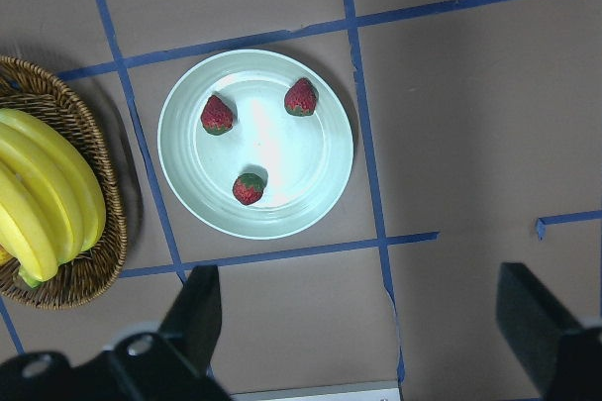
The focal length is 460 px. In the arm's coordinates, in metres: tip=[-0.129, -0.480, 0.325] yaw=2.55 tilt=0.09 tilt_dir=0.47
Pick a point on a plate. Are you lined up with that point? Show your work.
Plate: pixel (302, 155)
Where the gripper would land: (356, 109)
Error right in the picture ≈ -0.057 m
Error up in the picture ≈ -0.047 m
Picture right, in the arm's axes = (cos(yaw), sin(yaw)) = (cos(2.55), sin(2.55)) = (-0.830, 0.558)
Picture up, in the arm's axes = (-sin(yaw), cos(yaw)) = (-0.558, -0.830)
Move = error right · picture right + error up · picture up = -0.057 · (-0.830, 0.558) + (-0.047) · (-0.558, -0.830) = (0.074, 0.007) m
Target = tip + move = (-0.129, -0.480) + (0.074, 0.007) = (-0.055, -0.473) m
Length of the move = √(0.074² + 0.007²) = 0.074 m
Lined up (within 0.02 m)? 0.074 ≥ 0.02, so no
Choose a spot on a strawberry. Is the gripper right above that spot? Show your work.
Strawberry: pixel (300, 101)
Where the gripper would land: (356, 109)
Error right in the picture ≈ -0.053 m
Error up in the picture ≈ 0.015 m
Picture right, in the arm's axes = (cos(yaw), sin(yaw)) = (cos(2.55), sin(2.55)) = (-0.830, 0.558)
Picture up, in the arm's axes = (-sin(yaw), cos(yaw)) = (-0.558, -0.830)
Move = error right · picture right + error up · picture up = -0.053 · (-0.830, 0.558) + 0.015 · (-0.558, -0.830) = (0.036, -0.042) m
Target = tip + move = (-0.129, -0.480) + (0.036, -0.042) = (-0.093, -0.522) m
Length of the move = √(0.036² + (-0.042)²) = 0.055 m
Lined up (within 0.02 m)? 0.055 ≥ 0.02, so no
